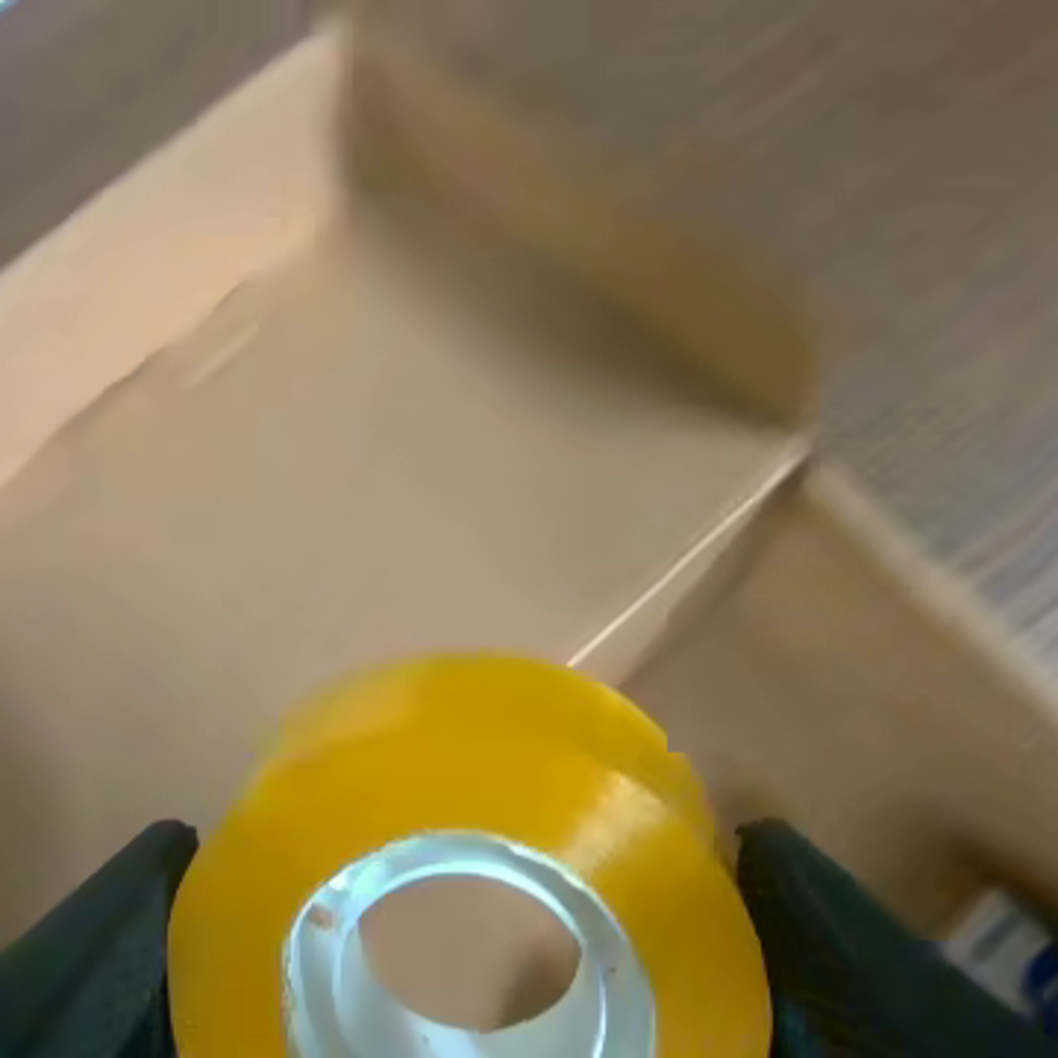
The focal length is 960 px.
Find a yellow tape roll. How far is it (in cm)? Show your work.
Position in the image: (509, 794)
Edge pixels: (201, 855), (727, 855)
Apparent size = 727 - 201 = 526 px
True size ≈ 4.5 cm
Depth = focal length × true size / apparent size = 960 × 4.5 / 526 = 8.2 cm
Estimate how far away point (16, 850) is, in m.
0.24
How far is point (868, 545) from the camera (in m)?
0.28
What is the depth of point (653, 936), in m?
0.08
